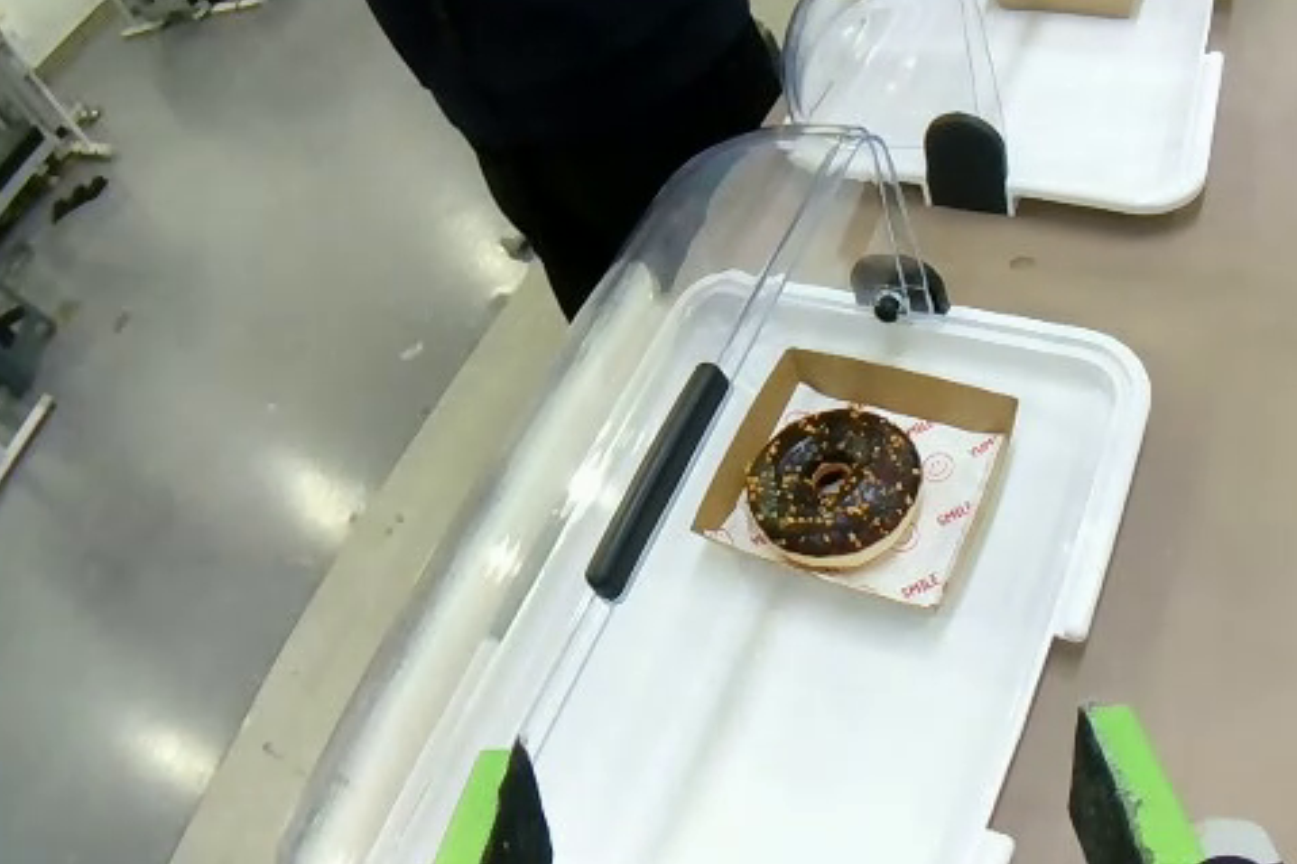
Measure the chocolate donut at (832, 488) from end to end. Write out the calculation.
Physical size ≈ 9.2 cm
Edge pixels: (745, 488), (919, 488)
Size in pixels = 919 - 745 = 174 px
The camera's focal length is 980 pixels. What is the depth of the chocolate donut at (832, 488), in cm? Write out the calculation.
Distance from the camera = focal length * physical size / size in pixels = 980 * 9.2 / 174 = 51.8 cm
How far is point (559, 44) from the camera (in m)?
0.638
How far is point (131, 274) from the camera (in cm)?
263.8
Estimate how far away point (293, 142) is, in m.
2.755
